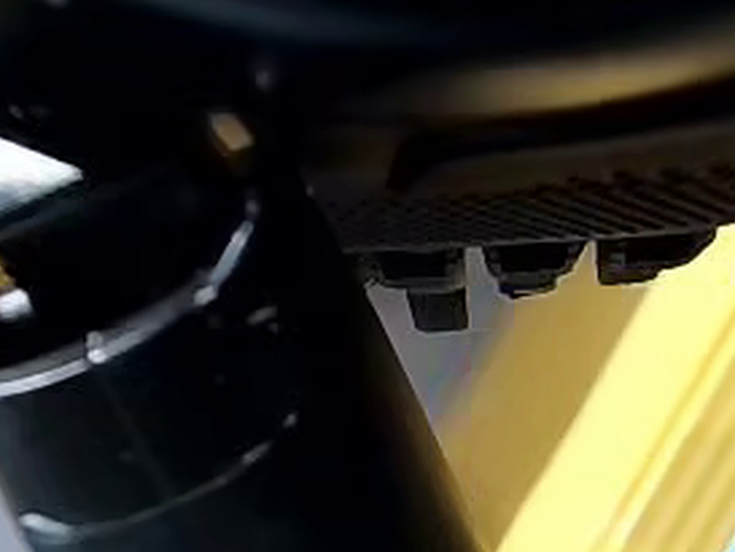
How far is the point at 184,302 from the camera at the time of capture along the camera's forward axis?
0.058m

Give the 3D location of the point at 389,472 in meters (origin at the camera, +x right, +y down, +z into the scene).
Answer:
(0.002, 0.015, 0.062)

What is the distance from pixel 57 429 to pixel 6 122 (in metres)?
0.021

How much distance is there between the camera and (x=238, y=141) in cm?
6.2

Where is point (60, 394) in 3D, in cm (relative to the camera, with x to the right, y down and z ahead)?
(-2.2, 0.9, 5.9)

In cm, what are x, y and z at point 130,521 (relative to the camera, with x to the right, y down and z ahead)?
(-1.7, 1.8, 5.9)

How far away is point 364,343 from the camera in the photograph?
0.209 feet

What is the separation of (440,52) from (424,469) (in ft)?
0.103

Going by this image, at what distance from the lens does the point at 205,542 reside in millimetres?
58

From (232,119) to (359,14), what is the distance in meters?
0.013

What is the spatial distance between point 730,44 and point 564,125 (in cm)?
1.2

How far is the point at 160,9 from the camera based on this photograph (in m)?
0.054

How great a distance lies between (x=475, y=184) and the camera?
71 millimetres

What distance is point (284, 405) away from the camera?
60mm

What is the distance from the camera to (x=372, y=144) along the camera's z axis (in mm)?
65

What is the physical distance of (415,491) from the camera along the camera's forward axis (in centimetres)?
6.3
